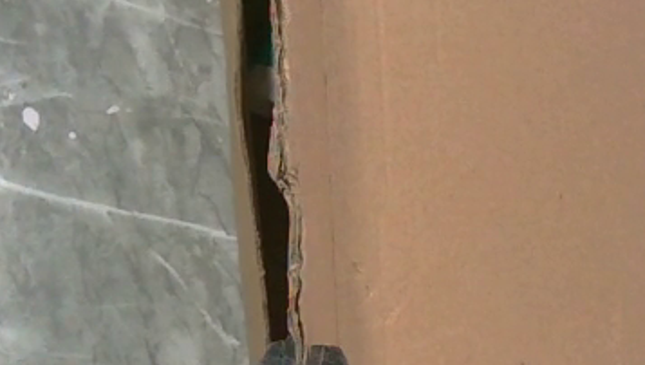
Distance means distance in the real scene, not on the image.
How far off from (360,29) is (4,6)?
152 mm

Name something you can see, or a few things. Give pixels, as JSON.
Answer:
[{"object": "lid", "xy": [535, 145]}]

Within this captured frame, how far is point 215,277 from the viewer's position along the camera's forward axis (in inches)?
11.36

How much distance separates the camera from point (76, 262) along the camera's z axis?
0.913 ft

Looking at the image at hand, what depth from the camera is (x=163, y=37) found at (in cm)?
30.6

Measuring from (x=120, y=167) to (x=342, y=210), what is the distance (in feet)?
0.403

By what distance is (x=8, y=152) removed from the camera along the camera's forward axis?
11.10 inches

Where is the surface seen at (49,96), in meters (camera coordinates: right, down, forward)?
(-0.099, -0.030, 0.290)

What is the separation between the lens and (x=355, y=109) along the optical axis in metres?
0.206

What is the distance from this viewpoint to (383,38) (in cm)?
21.2

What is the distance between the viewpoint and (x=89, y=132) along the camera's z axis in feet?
0.953

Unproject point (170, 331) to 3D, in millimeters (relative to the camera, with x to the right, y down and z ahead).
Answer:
(-55, 54, 280)

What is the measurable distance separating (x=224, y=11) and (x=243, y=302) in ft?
0.364

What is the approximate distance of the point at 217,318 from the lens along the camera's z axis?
0.285m
